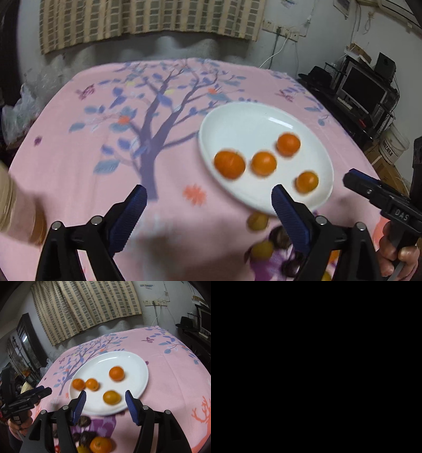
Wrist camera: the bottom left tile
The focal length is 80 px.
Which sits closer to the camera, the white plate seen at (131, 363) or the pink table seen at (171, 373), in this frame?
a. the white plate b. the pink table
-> b.
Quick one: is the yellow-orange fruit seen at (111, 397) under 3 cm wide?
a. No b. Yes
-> a.
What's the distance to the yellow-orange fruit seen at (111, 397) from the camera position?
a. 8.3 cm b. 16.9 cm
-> b.
